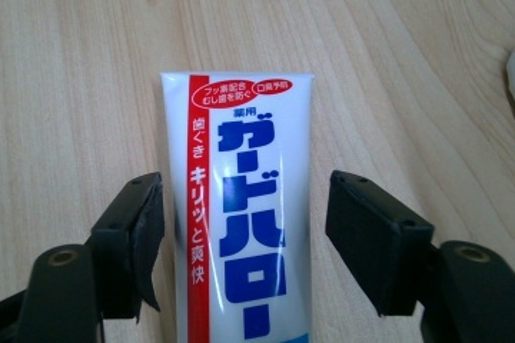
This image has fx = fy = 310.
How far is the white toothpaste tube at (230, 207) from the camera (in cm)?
10.0
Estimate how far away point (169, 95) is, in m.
0.119
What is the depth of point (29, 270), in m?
0.116
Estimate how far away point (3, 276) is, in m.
0.115
